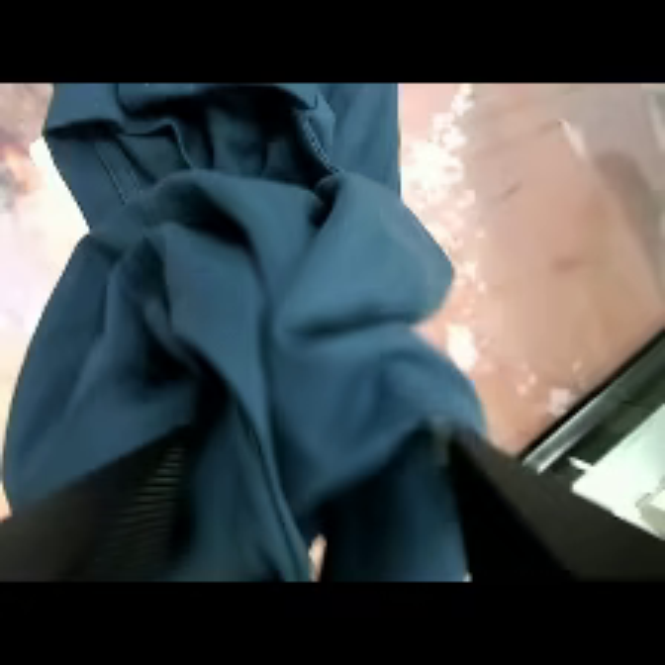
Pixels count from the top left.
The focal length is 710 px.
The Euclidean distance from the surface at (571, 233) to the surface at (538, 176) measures 3.9 centimeters.
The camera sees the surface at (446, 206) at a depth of 39.7 centimeters.
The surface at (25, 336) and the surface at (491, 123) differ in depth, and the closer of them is the surface at (25, 336).
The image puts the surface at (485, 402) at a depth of 40.7 centimeters.
